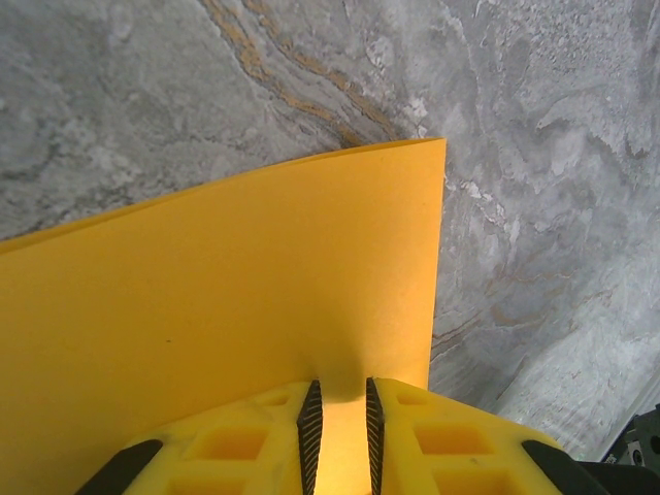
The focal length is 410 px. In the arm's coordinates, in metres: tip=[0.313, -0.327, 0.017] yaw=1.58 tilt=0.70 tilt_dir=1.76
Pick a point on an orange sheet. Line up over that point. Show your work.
Orange sheet: pixel (161, 309)
Spot straight below the gripper: (331, 393)
Gap right in the picture ≈ -0.035 m
Gap up in the picture ≈ 0.033 m
Picture right, in the arm's axes = (cos(yaw), sin(yaw)) = (cos(1.58), sin(1.58)) = (-0.009, 1.000)
Picture up, in the arm's axes = (-sin(yaw), cos(yaw)) = (-1.000, -0.009)
Move = gap right × picture right + gap up × picture up = -0.035 × (-0.009, 1.000) + 0.033 × (-1.000, -0.009) = (-0.033, -0.035) m
New position = tip + move = (0.313, -0.327) + (-0.033, -0.035) = (0.280, -0.362) m
Distance to move = √((-0.033)² + (-0.035)²) = 0.048 m
Already lined up (within 0.02 m)? 0.048 ≥ 0.02, so no
